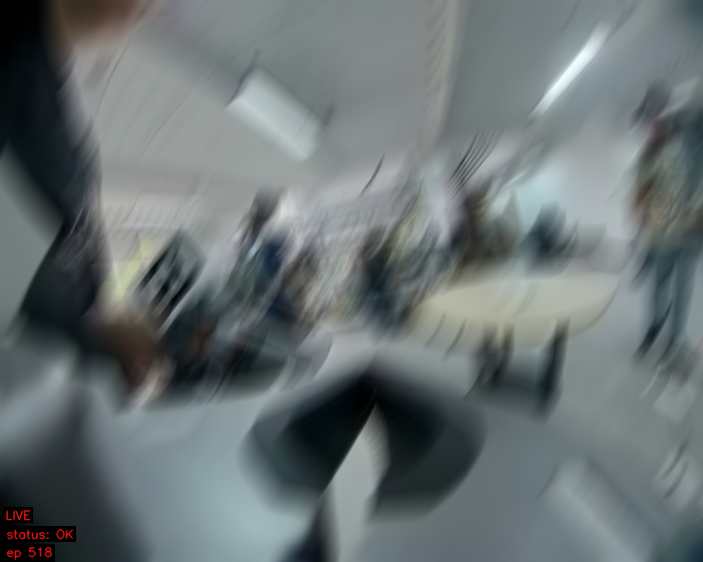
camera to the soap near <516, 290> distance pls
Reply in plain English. Close to 0.66 m.
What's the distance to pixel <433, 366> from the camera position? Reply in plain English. Depth: 1.57 m.
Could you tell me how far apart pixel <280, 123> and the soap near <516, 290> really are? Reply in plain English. I'd say 2.37 m.
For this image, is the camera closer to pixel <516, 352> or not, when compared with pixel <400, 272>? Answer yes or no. Yes.
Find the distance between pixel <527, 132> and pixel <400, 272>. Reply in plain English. 3.84 m or so.
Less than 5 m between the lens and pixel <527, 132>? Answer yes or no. Yes.
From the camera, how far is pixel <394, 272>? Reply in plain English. Maybe 3.09 m.
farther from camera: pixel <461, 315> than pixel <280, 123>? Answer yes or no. No.
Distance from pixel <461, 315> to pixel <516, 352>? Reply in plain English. Straight line: 1.23 m.
